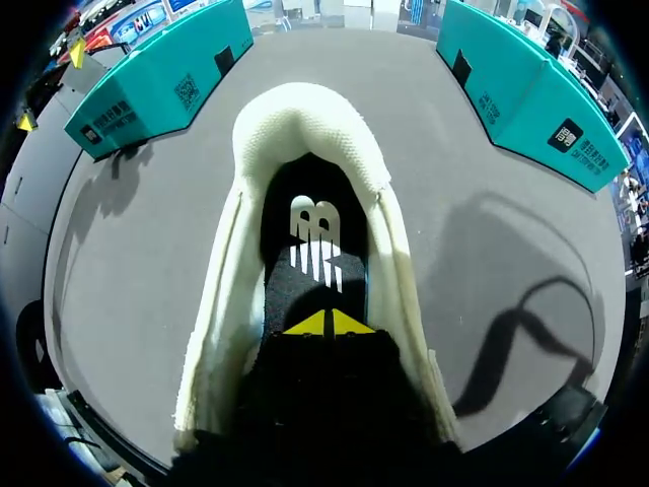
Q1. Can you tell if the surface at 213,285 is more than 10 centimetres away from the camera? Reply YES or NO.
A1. NO

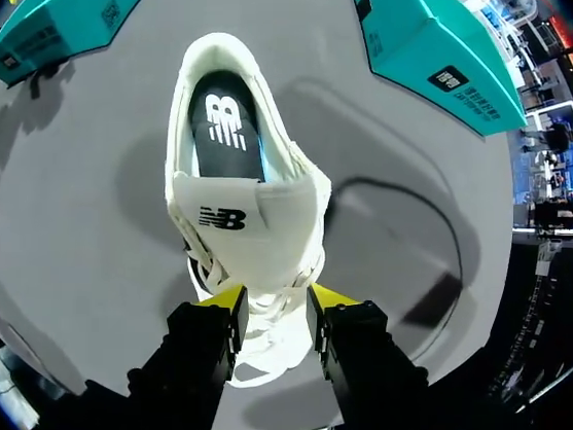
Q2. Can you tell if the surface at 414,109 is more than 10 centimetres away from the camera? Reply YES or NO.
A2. YES

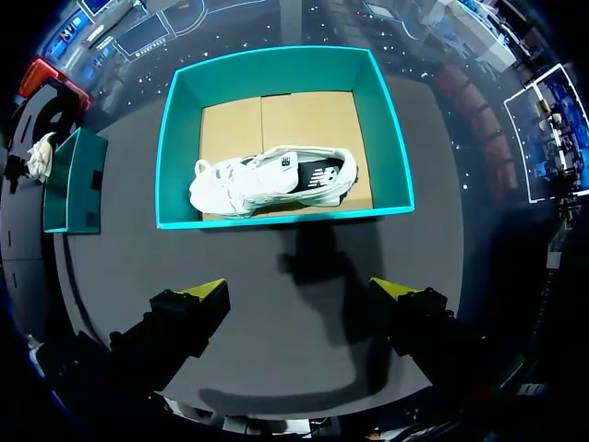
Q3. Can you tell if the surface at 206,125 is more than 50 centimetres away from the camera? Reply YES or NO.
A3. NO

